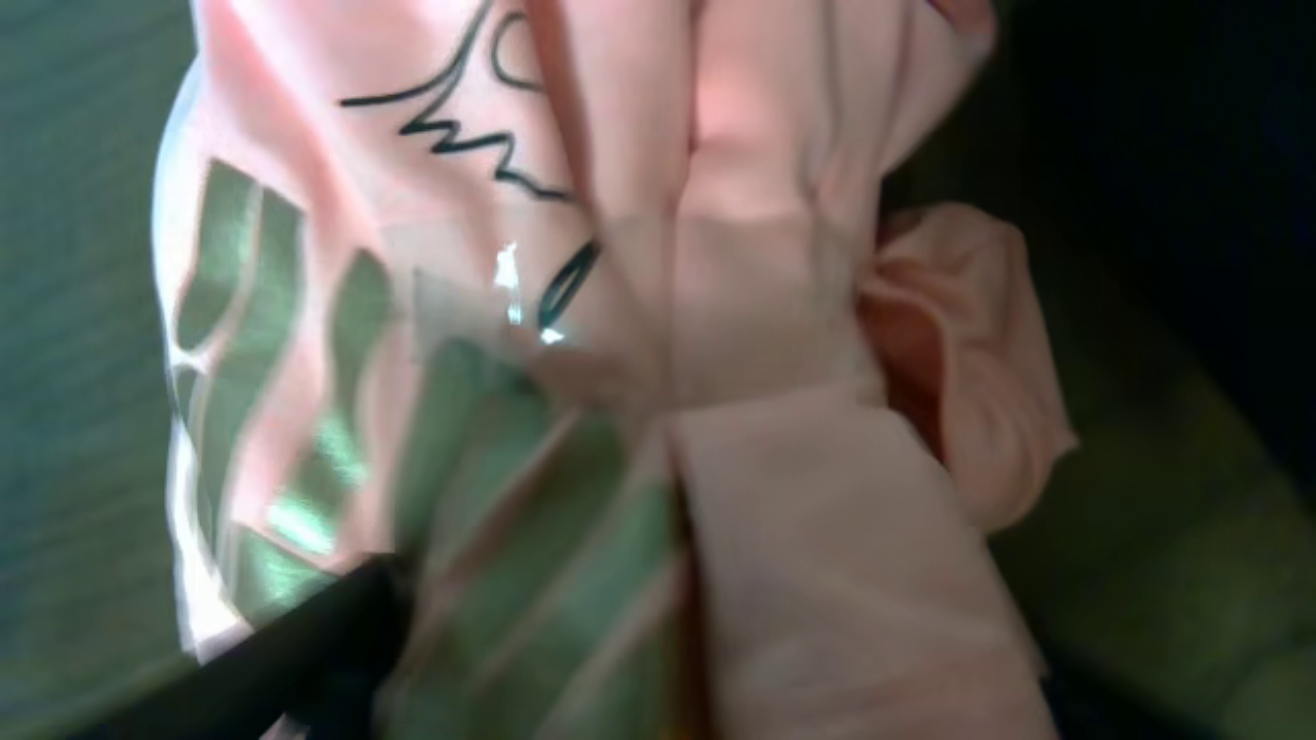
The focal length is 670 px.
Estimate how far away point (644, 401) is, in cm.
7.3
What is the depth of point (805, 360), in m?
0.074
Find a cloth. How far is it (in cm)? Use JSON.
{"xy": [564, 350], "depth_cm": 7.3}
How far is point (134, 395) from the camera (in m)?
0.149
